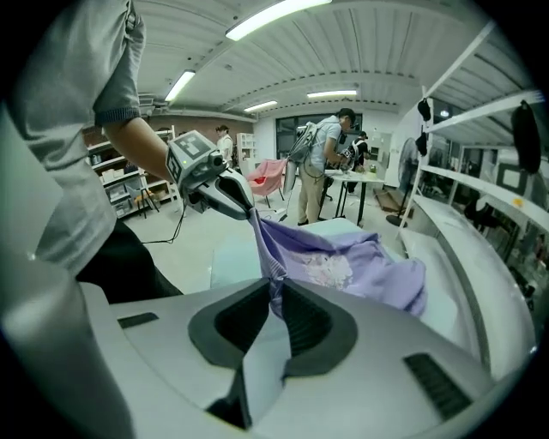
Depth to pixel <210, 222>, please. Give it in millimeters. Roughly 2006 mm
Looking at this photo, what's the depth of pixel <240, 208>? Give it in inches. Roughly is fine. Roughly 9 in
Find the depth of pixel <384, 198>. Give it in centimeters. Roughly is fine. Roughly 259 cm
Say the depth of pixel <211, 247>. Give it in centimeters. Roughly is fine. Roughly 149 cm
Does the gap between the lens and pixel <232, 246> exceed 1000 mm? No
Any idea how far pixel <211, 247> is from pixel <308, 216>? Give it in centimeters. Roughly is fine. Roughly 127 cm
